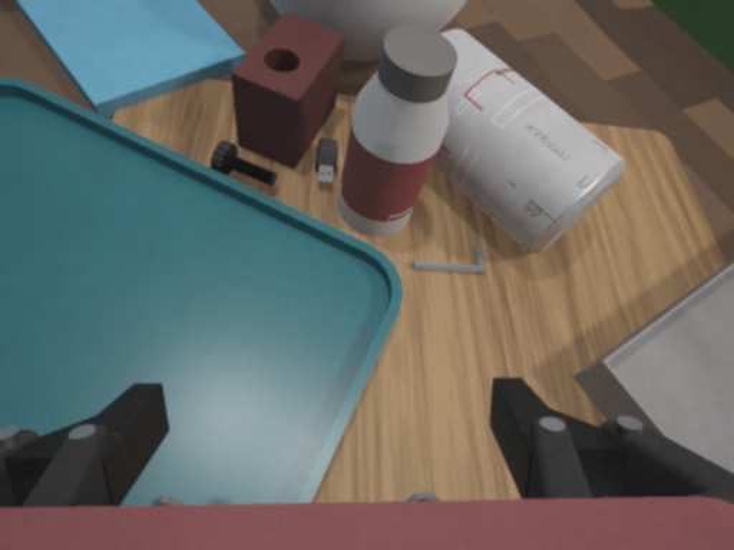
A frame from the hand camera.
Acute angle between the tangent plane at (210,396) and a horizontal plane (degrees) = 0
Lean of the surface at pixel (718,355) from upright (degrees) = 90
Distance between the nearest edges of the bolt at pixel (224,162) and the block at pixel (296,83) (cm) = 1.0
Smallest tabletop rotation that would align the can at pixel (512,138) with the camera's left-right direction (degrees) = 48
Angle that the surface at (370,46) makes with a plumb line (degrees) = 31
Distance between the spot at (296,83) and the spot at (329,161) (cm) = 4.8
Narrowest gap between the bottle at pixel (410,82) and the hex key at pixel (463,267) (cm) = 2.0
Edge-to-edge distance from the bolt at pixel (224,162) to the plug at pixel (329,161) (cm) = 2.2
